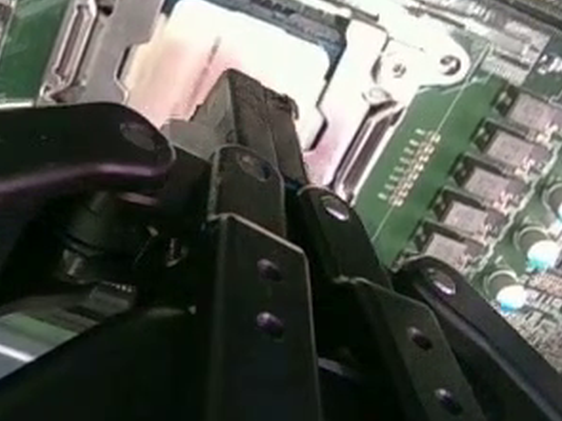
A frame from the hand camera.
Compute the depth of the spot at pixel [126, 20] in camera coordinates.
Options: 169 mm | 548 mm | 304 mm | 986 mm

169 mm

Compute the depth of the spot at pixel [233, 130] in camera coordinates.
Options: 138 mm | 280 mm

138 mm

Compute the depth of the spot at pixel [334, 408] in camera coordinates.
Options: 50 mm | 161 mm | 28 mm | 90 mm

90 mm

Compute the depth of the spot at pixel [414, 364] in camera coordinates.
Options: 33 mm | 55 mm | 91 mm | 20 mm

91 mm

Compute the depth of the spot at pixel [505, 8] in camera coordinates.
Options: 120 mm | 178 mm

178 mm

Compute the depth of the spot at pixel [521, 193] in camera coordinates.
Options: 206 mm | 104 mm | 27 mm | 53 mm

206 mm

